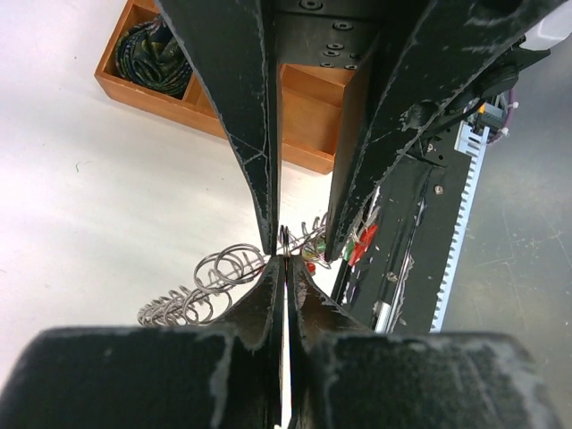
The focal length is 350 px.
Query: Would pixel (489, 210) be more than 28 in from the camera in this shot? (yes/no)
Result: no
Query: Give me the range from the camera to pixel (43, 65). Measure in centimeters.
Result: 37.4 cm
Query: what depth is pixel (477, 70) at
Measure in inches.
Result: 2.8 in
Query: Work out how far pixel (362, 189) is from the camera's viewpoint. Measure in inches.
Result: 4.5 in
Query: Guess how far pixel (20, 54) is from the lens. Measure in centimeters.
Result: 37.1 cm
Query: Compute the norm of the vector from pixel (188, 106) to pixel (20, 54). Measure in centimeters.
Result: 20.0 cm
